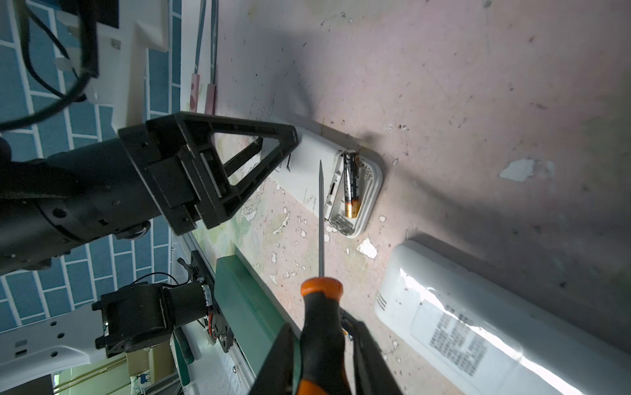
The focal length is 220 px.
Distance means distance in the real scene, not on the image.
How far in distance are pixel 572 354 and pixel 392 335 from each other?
0.09 meters

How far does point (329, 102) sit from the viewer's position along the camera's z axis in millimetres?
177

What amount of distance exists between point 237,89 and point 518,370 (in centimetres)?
34.0

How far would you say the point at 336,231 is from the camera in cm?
18.4

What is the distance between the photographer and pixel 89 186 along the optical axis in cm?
12.4

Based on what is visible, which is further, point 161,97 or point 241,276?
point 161,97

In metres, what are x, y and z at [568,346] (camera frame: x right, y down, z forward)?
(0.095, 0.050, 0.085)

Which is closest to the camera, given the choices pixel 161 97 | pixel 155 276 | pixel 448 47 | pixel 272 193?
pixel 448 47

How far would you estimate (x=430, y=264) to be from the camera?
12.0 centimetres

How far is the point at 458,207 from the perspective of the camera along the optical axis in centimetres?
12.0

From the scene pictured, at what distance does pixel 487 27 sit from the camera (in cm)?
10.5

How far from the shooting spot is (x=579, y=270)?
0.298 feet

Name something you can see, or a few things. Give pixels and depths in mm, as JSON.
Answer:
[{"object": "screwdriver", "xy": [322, 328], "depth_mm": 78}]

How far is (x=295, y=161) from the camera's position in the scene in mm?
192

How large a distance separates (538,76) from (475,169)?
42 millimetres

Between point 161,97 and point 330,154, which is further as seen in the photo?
point 161,97

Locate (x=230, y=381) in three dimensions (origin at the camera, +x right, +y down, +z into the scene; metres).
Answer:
(-0.160, 0.287, 0.391)
